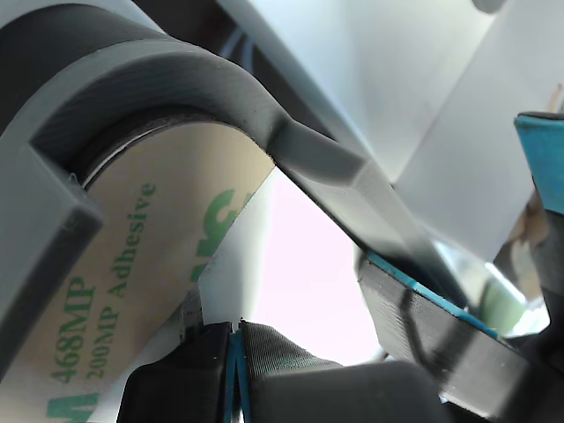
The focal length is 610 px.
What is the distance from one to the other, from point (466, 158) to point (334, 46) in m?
0.112

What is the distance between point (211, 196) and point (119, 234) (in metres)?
0.020

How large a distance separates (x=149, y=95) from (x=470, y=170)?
0.261 metres

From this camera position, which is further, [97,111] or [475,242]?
[475,242]

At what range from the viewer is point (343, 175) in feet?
0.375

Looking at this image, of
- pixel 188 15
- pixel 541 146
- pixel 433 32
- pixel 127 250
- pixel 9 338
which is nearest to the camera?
pixel 9 338

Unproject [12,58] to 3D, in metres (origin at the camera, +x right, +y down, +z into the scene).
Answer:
(-0.058, -0.035, 0.110)

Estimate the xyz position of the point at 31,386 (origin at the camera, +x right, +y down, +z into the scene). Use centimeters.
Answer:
(-4.8, 3.0, 9.9)

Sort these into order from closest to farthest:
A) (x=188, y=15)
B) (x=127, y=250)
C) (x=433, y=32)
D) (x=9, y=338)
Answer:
(x=9, y=338), (x=127, y=250), (x=188, y=15), (x=433, y=32)

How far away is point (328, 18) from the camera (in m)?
0.254

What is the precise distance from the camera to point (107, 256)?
0.325ft

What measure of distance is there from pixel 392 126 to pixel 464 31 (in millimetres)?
77

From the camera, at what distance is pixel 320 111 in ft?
0.953

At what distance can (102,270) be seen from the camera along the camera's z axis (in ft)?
0.327

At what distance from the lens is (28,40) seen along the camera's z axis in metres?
0.113

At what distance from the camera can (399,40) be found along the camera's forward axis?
292 mm

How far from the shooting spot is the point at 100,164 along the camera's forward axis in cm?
9.1

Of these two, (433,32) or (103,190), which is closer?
(103,190)

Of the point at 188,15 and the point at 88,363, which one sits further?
the point at 188,15

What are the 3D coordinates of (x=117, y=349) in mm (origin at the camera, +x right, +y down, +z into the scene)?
(-34, 24, 112)

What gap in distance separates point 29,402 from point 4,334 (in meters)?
0.035

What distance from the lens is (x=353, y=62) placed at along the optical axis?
0.915 ft
